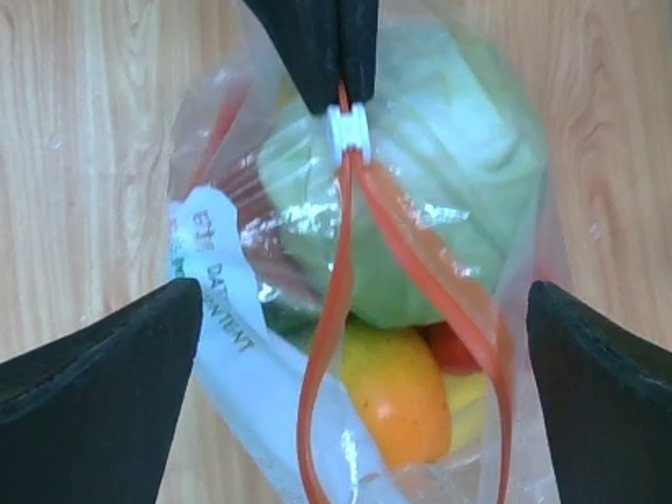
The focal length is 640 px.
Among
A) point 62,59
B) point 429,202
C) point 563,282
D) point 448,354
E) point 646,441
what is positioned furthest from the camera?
point 563,282

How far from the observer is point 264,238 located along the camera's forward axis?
176 millimetres

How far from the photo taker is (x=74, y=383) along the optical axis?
0.10m

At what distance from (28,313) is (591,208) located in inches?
12.99

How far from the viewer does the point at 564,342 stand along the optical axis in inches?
4.64

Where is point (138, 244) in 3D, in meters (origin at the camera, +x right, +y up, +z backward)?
(-0.105, 0.004, -0.348)

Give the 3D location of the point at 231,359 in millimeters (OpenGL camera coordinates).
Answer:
(-29, -30, -183)

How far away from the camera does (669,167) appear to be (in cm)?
40.9

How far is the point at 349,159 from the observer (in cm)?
15.6

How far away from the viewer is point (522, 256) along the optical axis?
176 mm

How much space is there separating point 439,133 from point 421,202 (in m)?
0.02

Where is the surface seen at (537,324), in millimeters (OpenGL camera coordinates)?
(45, -16, -140)

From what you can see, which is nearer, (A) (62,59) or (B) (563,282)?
(A) (62,59)

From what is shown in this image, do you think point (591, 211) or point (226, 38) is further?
point (591, 211)

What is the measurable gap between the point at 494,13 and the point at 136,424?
14.25 inches

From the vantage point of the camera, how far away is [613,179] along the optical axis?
401mm

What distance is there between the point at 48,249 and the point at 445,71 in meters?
0.25

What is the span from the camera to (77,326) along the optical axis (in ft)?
1.12

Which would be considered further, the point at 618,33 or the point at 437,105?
the point at 618,33

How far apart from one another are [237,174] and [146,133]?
0.633ft

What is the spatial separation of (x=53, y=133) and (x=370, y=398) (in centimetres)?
24.0

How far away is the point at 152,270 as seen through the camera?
34.8 cm

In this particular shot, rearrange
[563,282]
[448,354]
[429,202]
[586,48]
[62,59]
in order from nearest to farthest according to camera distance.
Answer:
[429,202] < [448,354] < [62,59] < [563,282] < [586,48]
